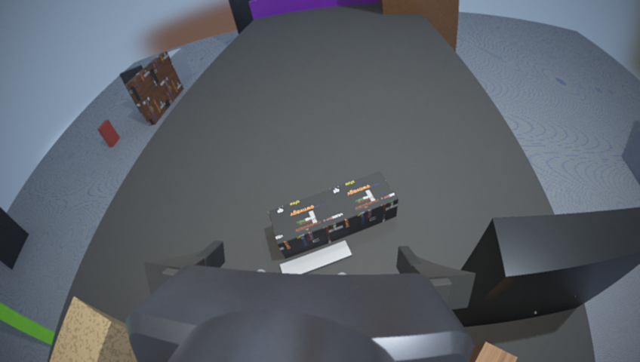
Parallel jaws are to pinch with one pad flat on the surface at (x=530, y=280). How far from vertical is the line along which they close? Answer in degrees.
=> 90°
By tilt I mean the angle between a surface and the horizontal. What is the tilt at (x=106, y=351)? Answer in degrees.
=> 90°
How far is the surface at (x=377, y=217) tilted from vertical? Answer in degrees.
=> 0°
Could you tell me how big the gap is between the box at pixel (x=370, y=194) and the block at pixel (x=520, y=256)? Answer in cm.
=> 13 cm
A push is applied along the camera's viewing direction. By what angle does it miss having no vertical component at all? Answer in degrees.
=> 47°
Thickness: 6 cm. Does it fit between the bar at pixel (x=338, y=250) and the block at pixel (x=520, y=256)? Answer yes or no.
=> Yes
